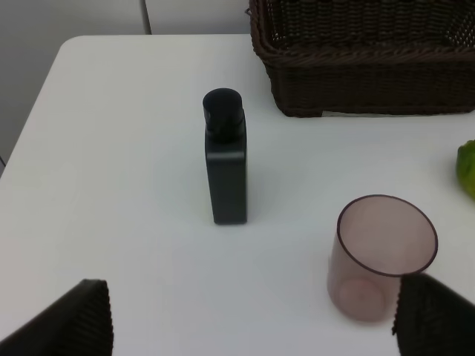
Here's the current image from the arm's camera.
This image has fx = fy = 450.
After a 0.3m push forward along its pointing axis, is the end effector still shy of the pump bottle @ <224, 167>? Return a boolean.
false
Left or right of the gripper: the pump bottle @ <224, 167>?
left
